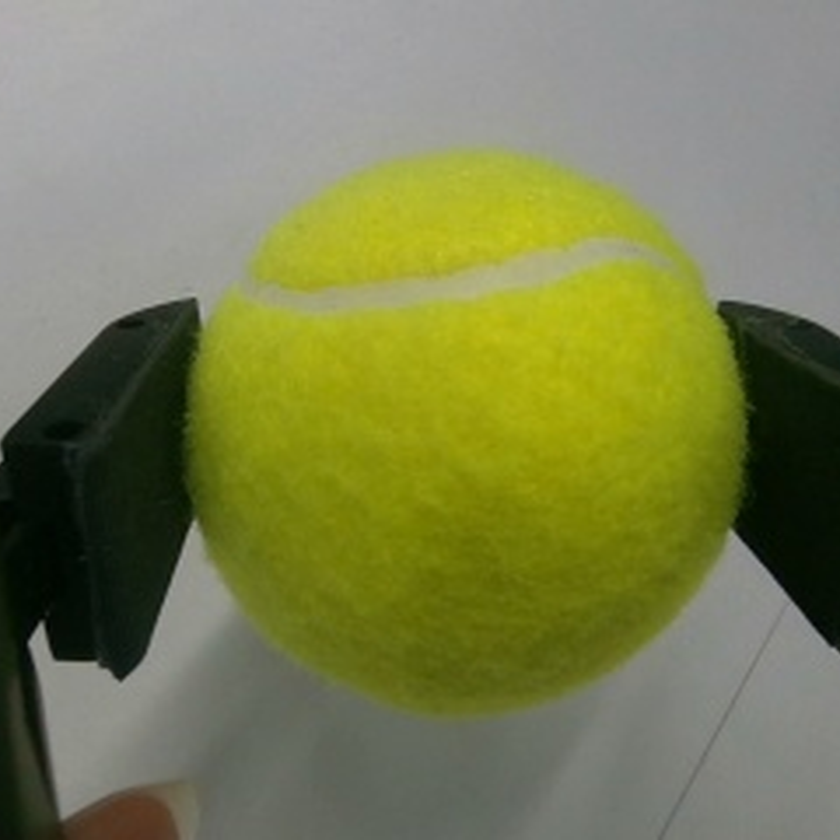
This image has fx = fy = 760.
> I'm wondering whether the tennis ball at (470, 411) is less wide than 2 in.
no
